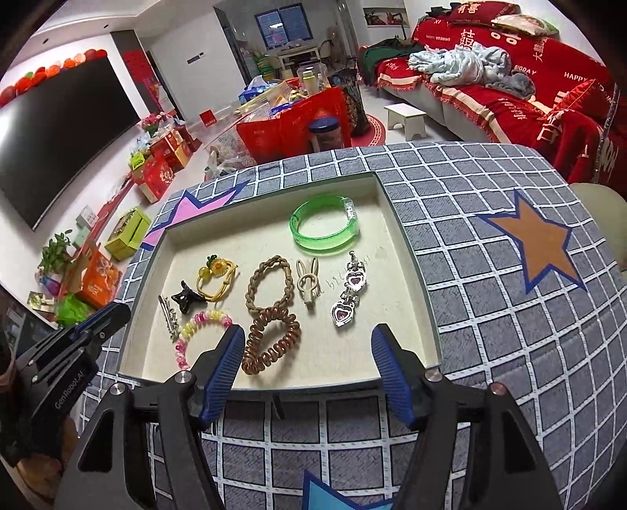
[request] camera to point <378, 69> distance pls
(A) 38.5 centimetres (B) 79.2 centimetres (C) 163.2 centimetres (D) 18.7 centimetres
[reply] (C) 163.2 centimetres
[request] Which has the larger depth value, point <473, 198> or point <108, 306>?
(A) point <473, 198> (B) point <108, 306>
[reply] (A) point <473, 198>
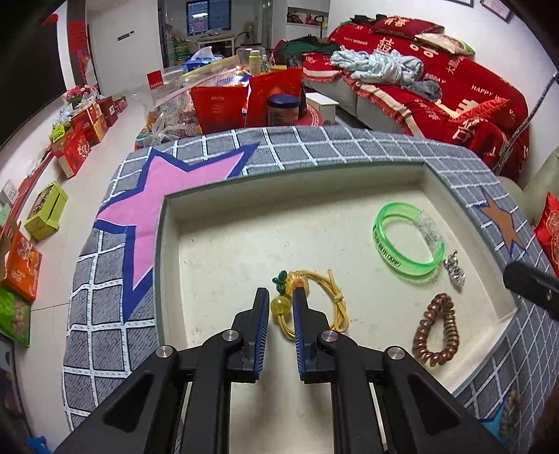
[request] camera to point <125, 188> distance pls
(A) 38.9 centimetres (B) 20.9 centimetres
[reply] (B) 20.9 centimetres
[request] Which has the larger depth value, point <451, 255> or point <135, 85>?
(A) point <135, 85> (B) point <451, 255>
[reply] (A) point <135, 85>
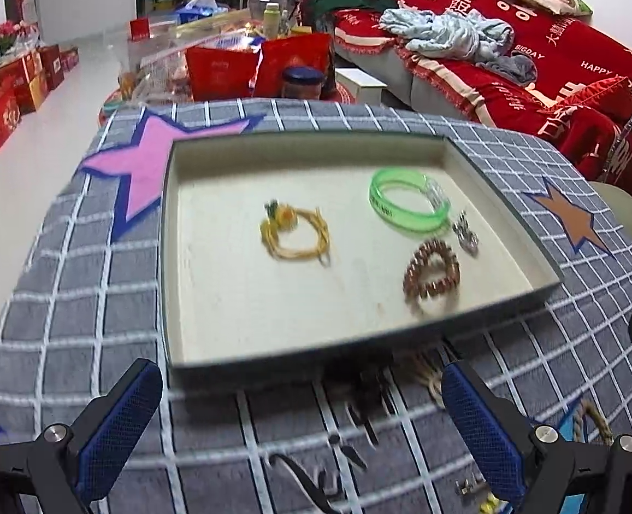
[request] camera to point <244, 169> distance pls
(A) 29.8 centimetres (B) 58.4 centimetres
[reply] (A) 29.8 centimetres
[request] Which has the larger depth value, point <283, 154> or point <403, 513>?
(A) point <283, 154> (B) point <403, 513>
[reply] (A) point <283, 154>
